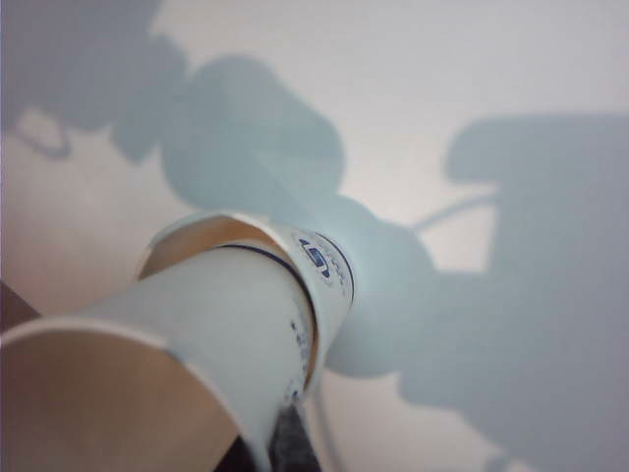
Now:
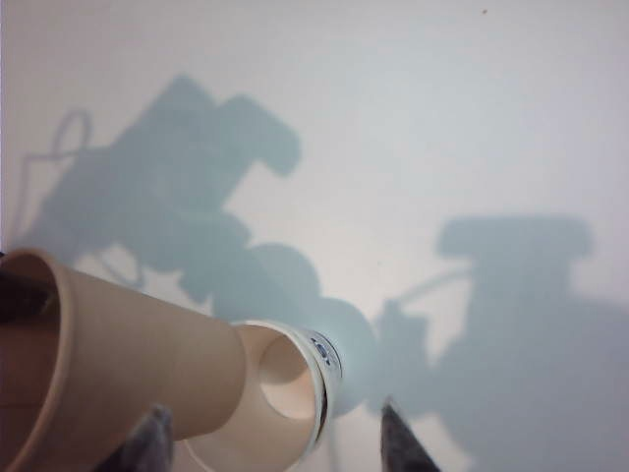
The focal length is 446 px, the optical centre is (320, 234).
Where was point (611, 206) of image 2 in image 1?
out of view
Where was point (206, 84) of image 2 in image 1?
out of view
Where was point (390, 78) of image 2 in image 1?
out of view
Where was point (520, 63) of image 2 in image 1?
out of view
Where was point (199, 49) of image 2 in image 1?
out of view
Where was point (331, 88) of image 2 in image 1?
out of view
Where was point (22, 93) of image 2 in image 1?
out of view
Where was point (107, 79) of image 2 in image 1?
out of view
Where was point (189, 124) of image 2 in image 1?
out of view
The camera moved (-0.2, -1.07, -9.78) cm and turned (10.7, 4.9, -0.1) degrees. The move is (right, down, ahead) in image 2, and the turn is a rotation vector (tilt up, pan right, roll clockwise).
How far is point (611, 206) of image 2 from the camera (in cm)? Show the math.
Same point in image 1: out of view, so can't triangulate
Depth by eye ~ 28.4 cm
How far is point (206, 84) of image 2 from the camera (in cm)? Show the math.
Same point in image 1: out of view, so can't triangulate
Depth by eye ~ 36.4 cm
